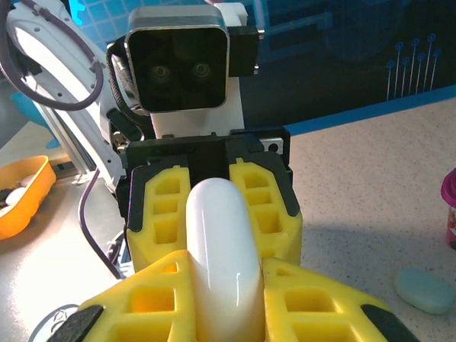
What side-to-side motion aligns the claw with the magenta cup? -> Right by 27.4 cm.
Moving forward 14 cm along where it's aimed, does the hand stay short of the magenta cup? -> Yes.
